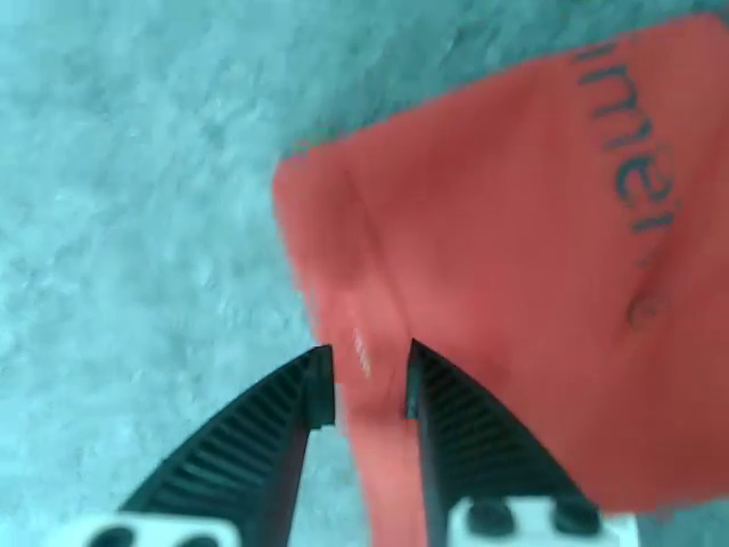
The distance between the camera and point 218,385 comes out to 16.4 centimetres.
The distance between the camera and point 161,38 comes out to 13.5 centimetres.
The distance between the camera and point 95,171 comes out to 14.5 centimetres.
The distance between the camera and point 287,220 comes out to 14.8 centimetres.
The distance between the camera and point 289,27 comes out to 13.4 centimetres.
The distance between the camera and point 353,480 comes out to 17.4 centimetres.
